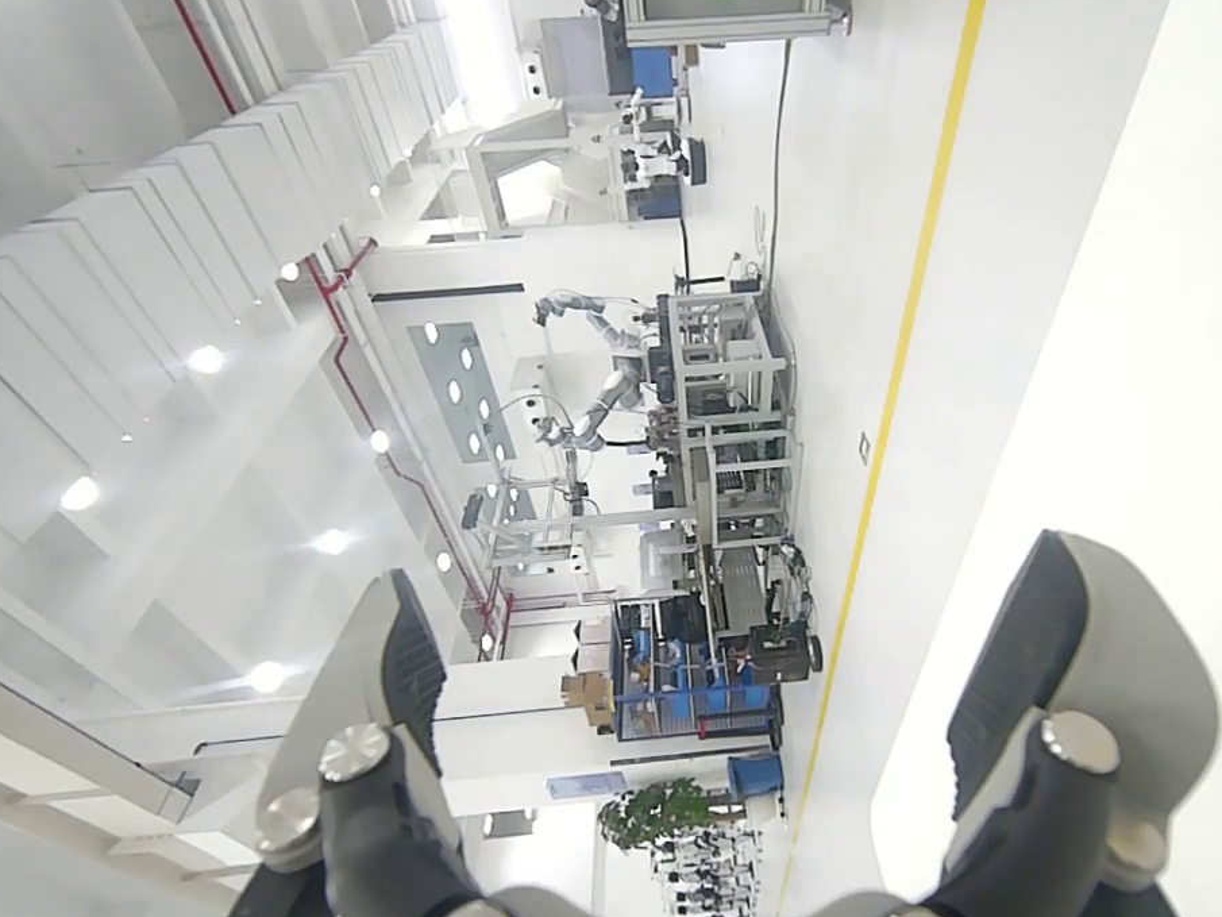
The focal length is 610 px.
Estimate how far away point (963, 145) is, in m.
1.78
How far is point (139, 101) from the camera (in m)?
4.30
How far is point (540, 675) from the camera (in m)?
6.33
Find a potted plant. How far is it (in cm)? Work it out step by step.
Pixel: (671, 806)
Opposite edges: (600, 831), (710, 794)
Apparent size = √((710 - 600)² + (831 - 794)²) = 116 px
Real size ≈ 115.6 cm
Depth = focal length · real size / apparent size = 610 · 115.6 / 116 = 607.9 cm
